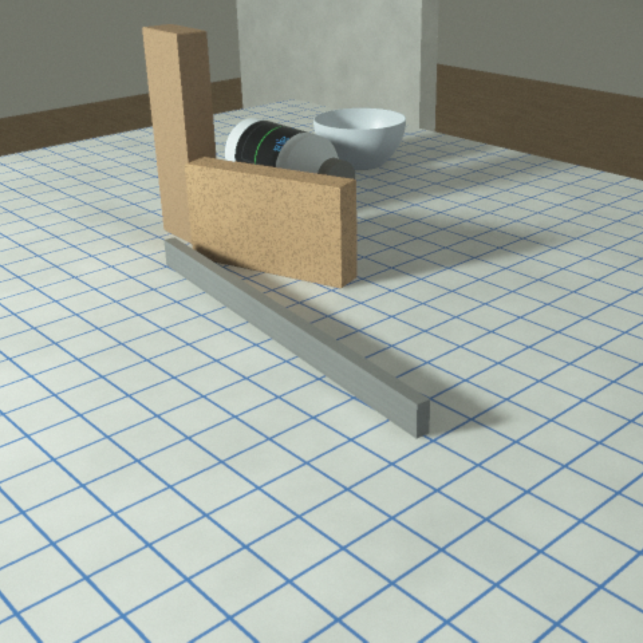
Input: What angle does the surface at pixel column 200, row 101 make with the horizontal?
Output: 90°
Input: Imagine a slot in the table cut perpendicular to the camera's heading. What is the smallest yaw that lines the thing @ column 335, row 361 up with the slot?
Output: 56°
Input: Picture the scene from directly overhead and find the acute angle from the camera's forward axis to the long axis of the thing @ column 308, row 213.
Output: 59°
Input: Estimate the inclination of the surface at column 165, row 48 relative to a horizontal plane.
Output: 90°
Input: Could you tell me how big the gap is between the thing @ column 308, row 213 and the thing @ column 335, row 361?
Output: 13 millimeters
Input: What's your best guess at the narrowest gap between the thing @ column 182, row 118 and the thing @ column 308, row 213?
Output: 10 millimeters
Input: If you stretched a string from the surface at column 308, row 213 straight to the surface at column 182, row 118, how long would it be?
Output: 125 millimeters
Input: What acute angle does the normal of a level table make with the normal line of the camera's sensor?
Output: 64°
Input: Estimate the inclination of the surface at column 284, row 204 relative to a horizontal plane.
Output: 90°
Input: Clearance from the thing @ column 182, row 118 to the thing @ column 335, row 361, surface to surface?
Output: 32 millimeters
